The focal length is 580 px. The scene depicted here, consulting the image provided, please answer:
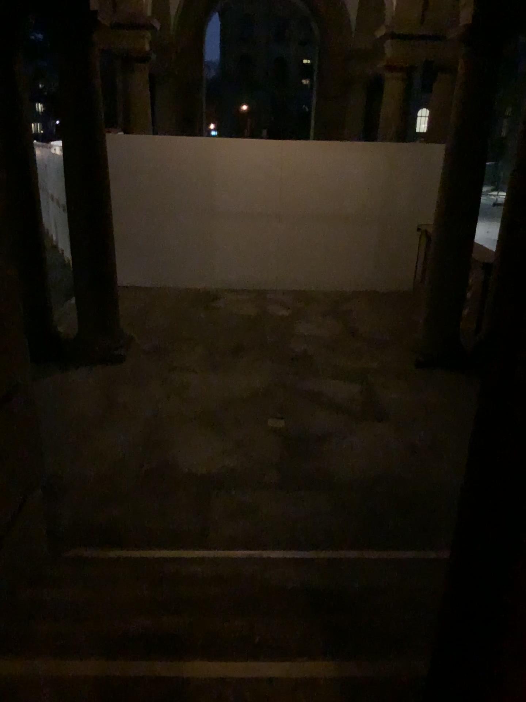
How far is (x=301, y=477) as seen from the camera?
4.09 meters

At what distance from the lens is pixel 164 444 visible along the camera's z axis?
14.6 ft

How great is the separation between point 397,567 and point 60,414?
3.08 m

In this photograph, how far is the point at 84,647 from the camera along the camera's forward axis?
1.91 m

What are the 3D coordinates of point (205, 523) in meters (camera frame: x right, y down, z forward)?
(-0.34, 1.10, 3.54)

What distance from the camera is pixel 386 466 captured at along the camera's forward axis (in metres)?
4.23

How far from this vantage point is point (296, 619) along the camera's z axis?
217 cm

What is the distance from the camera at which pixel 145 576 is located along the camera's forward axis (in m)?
2.70

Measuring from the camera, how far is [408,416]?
4945 millimetres

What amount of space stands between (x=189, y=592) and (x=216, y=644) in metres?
0.58

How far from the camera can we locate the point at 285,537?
341cm

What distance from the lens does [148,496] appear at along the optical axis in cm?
381

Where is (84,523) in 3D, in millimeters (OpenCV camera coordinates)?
(-1058, 1077, 3465)

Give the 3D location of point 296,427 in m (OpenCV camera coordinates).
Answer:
(0.28, 0.69, 4.74)
